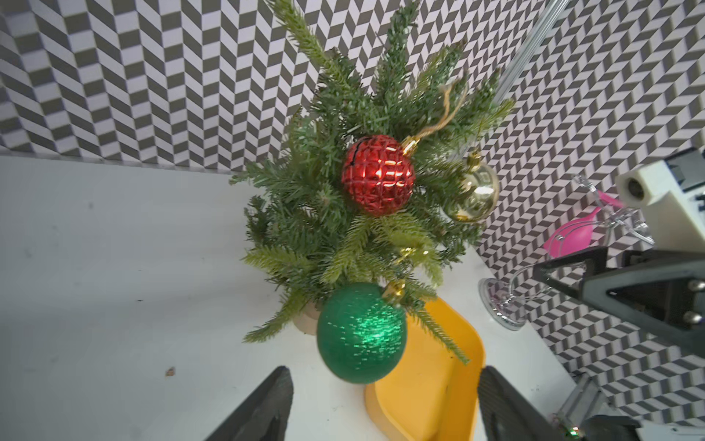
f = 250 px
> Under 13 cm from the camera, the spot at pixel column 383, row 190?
No.
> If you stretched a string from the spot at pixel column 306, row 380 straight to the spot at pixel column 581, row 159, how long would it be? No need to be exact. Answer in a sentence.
In the real scene, the spot at pixel column 306, row 380 and the spot at pixel column 581, row 159 are separated by 78 cm, point to point.
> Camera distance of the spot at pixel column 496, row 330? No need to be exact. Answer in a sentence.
Along the camera's viewing axis, the spot at pixel column 496, row 330 is 61 cm out.
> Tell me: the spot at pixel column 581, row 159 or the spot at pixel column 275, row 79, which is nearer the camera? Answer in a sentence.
The spot at pixel column 581, row 159 and the spot at pixel column 275, row 79 differ in depth, and the closer of them is the spot at pixel column 275, row 79.
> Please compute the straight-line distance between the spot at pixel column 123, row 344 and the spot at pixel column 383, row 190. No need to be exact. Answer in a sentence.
From the spot at pixel column 123, row 344 to the spot at pixel column 383, row 190 it is 36 cm.
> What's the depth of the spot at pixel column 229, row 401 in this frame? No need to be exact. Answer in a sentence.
The z-distance from the camera to the spot at pixel column 229, row 401 is 31 cm.
